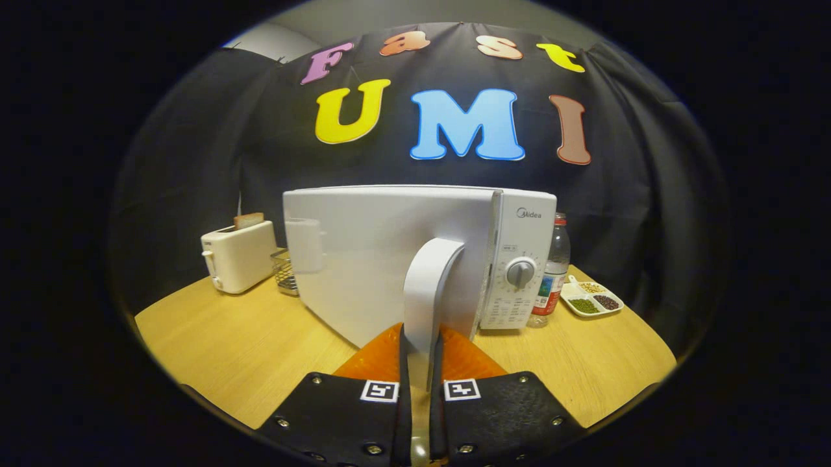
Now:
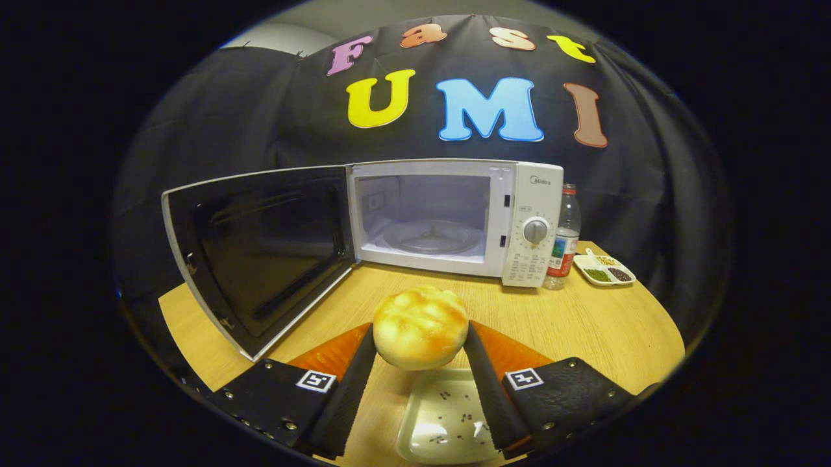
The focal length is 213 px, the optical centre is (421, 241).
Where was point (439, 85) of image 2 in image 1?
[414, 97]
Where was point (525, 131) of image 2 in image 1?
[505, 149]
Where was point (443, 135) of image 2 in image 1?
[414, 153]
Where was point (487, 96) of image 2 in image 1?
[465, 109]
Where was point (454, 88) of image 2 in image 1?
[431, 100]
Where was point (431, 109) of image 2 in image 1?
[404, 124]
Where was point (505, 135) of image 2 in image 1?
[482, 153]
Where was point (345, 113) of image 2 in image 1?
[312, 126]
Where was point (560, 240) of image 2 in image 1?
[547, 278]
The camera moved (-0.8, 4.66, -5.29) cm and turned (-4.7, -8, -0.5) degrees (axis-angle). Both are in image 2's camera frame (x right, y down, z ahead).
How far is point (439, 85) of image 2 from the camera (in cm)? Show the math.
In image 1: (414, 97)
Lens distortion: too large to triangulate
Depth ≈ 53.7 cm
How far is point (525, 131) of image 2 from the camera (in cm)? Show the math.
In image 1: (505, 149)
Lens distortion: too large to triangulate
Depth ≈ 51.2 cm
